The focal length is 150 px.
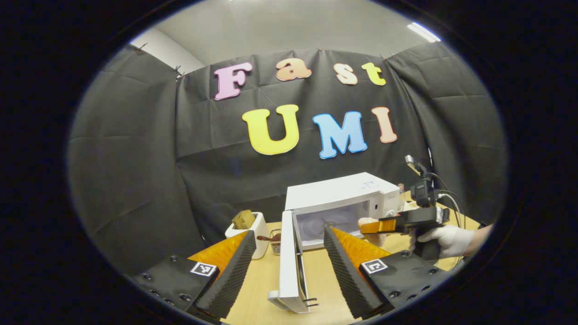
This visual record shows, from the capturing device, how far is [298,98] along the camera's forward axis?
2.981 ft

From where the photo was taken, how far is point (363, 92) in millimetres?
928

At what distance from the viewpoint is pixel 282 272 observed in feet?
0.640

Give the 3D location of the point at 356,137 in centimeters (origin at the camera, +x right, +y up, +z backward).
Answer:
(46.0, 19.9, -92.5)

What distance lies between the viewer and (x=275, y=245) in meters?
0.538

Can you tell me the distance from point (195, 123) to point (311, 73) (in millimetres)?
915

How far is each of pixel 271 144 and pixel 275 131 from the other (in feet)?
0.333

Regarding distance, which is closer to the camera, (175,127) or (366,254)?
(366,254)

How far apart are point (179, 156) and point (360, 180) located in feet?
3.444

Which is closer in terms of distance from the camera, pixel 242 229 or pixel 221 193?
pixel 242 229

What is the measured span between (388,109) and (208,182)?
4.779 ft

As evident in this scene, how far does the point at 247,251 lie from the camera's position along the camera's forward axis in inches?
4.12

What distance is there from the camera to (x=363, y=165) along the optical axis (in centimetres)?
94.0

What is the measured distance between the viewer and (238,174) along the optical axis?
846 millimetres

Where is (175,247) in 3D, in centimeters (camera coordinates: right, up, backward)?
(-65.4, -55.7, -51.6)

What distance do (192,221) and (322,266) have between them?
81.1cm

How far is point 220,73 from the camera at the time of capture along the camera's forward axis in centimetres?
85.9

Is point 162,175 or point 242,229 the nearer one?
point 242,229

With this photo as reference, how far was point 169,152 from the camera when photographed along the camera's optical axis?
0.676m

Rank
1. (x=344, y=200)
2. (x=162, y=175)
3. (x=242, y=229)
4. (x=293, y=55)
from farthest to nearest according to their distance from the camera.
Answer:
(x=293, y=55) > (x=162, y=175) > (x=242, y=229) > (x=344, y=200)

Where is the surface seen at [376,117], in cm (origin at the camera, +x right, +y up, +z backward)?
(66.0, 39.2, -92.9)

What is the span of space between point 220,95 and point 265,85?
1.066 feet

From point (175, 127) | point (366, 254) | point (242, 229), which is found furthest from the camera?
point (175, 127)
